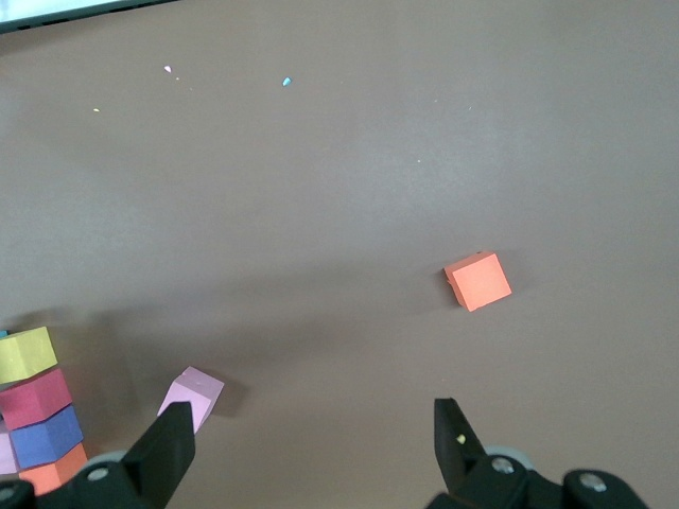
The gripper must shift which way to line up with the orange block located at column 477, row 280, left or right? Right
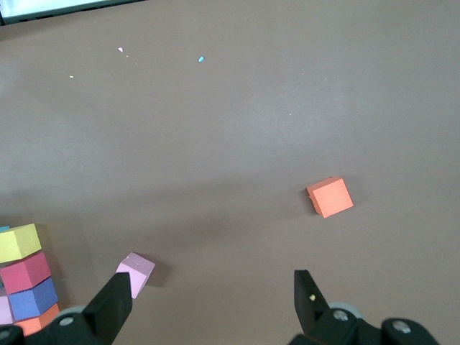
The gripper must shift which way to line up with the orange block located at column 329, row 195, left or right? Right
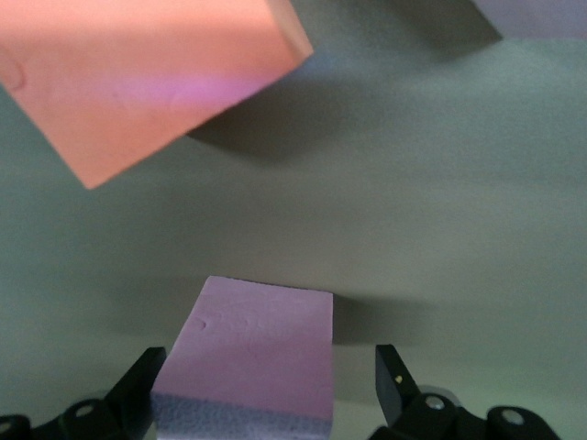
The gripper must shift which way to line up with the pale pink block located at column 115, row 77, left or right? Left
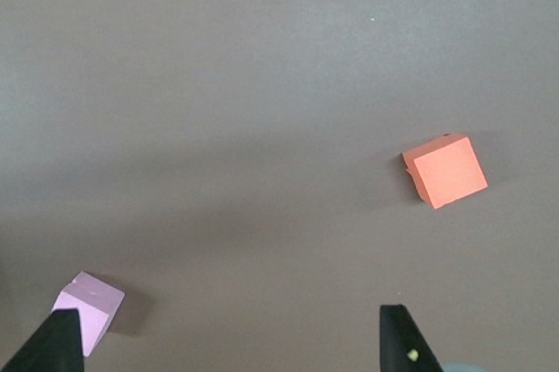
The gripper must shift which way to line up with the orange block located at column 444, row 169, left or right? Right
